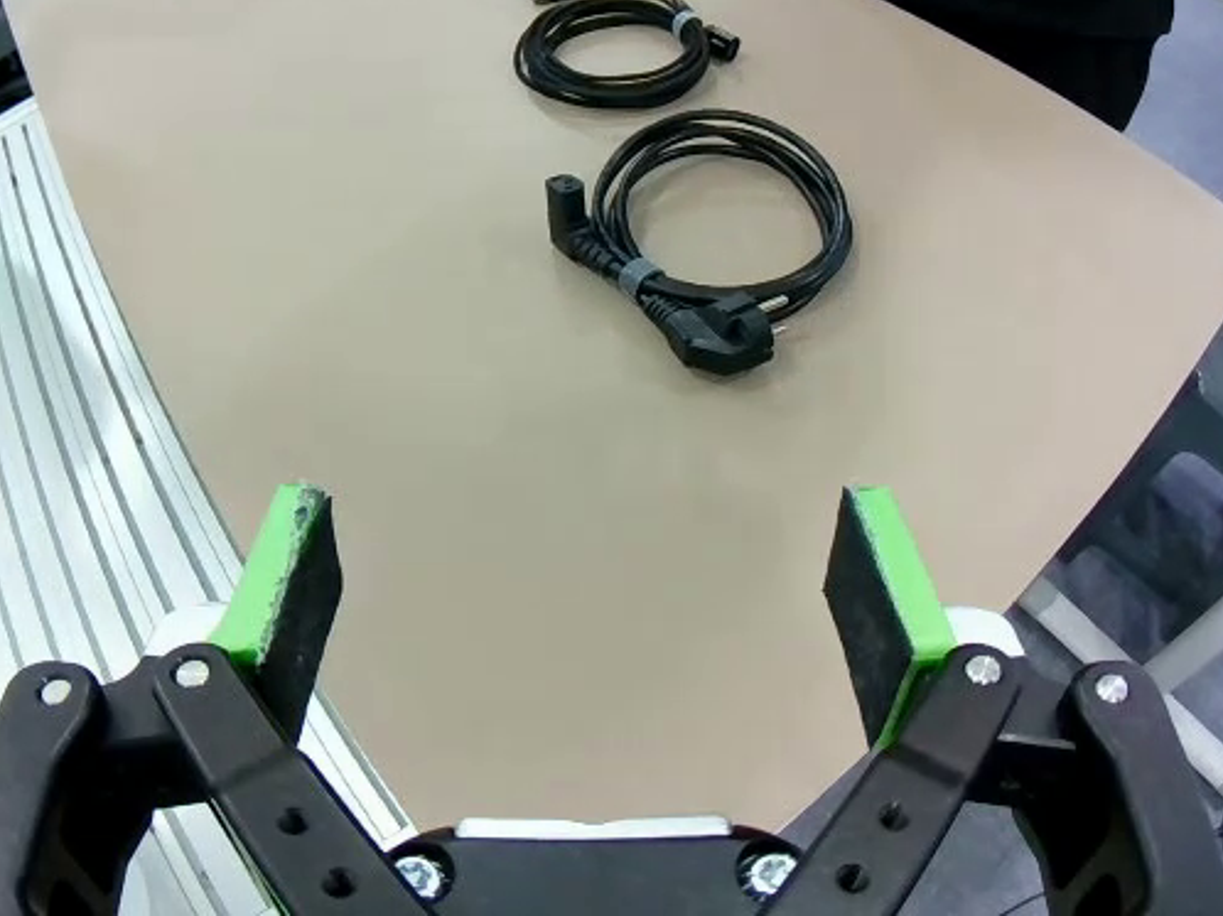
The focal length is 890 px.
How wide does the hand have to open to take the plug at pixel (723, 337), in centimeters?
It's about 3.3 cm across.
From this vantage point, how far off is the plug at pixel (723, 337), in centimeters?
41.3 cm.
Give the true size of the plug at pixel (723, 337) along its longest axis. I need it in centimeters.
About 4.9 cm.
